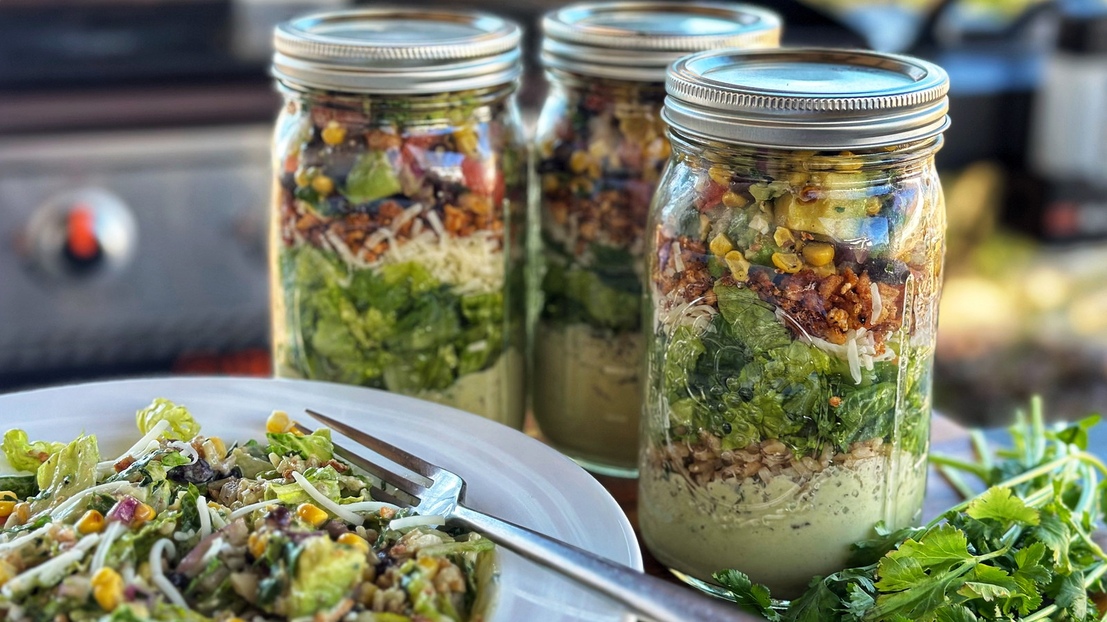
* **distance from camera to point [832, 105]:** 490 mm
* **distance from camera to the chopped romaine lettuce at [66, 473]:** 532 mm
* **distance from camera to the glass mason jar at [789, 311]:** 508 mm
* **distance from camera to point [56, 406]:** 582 mm
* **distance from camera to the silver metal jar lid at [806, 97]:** 491 mm
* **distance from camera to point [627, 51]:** 590 mm
